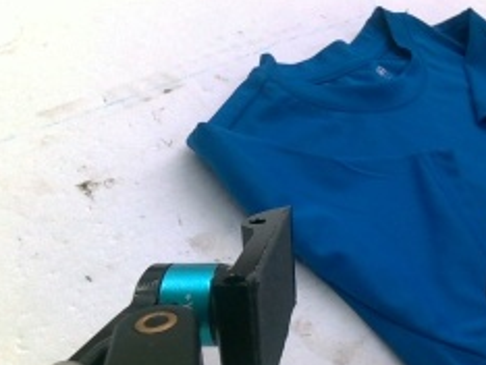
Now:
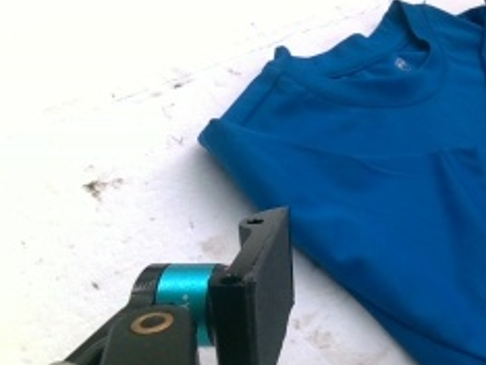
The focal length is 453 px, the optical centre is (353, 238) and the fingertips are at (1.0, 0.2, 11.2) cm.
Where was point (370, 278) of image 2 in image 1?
[349, 272]
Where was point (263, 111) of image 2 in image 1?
[249, 116]
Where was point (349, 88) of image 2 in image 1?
[332, 93]
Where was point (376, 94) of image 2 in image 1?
[359, 99]
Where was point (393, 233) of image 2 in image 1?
[372, 230]
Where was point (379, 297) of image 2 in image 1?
[356, 289]
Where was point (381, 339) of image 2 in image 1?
[358, 328]
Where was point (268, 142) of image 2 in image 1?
[254, 144]
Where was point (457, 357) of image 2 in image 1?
[430, 344]
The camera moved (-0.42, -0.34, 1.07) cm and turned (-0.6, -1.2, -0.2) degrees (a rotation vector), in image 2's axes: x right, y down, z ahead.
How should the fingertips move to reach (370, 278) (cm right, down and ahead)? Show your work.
Match in image 1: (349, 272)
Lens distortion: small
Without the rotation = (349, 272) rotated by (0.6, 1.2, 0.2) degrees = (358, 267)
Parallax in x = 358 - 370 = -12 px
Pixels from centre = 358 - 353 = 5 px
Depth = (focal length * move right - pixels from centre * move ahead) / parallax = (453 * (-0.42) - 5 * 1.07) / (-12) = (-190.26 - 5.35) / (-12) = -195.61 / (-12) = 16.3 cm
Right of the camera = (x - centre x) * depth / focal length = (370 - 353) * 16.3 / 453 = 0.6 cm
Down from the camera = (y - centre y) * depth / focal length = (278 - 238) * 16.3 / 453 = 1.4 cm
From the fingertips = (right, down, depth) - fingertips = (0.6, 1.4, 16.3) - (1.0, 0.2, 11.2) = (-0.4, 1.2, 5.1) cm
Between the fingers? no
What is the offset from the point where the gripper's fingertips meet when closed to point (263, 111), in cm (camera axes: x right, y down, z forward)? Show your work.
Match in image 1: (249, 116)
Lens distortion: small
Without the rotation = (249, 116) rotated by (0.6, 1.2, 0.2) degrees = (259, 111)
Parallax in x = 259 - 263 = -4 px, too small to triangulate
Depth ~ 21.5 cm
Right of the camera = (x - centre x) * depth / focal length = (263 - 353) * 21.5 / 453 = -4.3 cm
Down from the camera = (y - centre y) * depth / focal length = (111 - 238) * 21.5 / 453 = -6.0 cm
From the fingertips = (right, down, depth) - fingertips = (-4.3, -6.0, 21.5) - (1.0, 0.2, 11.2) = (-5.3, -6.2, 10.3) cm
Between the fingers? no
